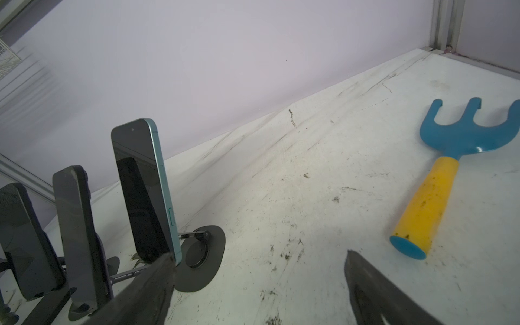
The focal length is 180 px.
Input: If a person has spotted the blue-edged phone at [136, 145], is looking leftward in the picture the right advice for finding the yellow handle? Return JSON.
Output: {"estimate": "no"}
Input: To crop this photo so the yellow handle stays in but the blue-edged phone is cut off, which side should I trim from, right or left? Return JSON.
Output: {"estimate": "left"}
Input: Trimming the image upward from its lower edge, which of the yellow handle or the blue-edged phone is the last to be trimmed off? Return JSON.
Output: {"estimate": "the blue-edged phone"}
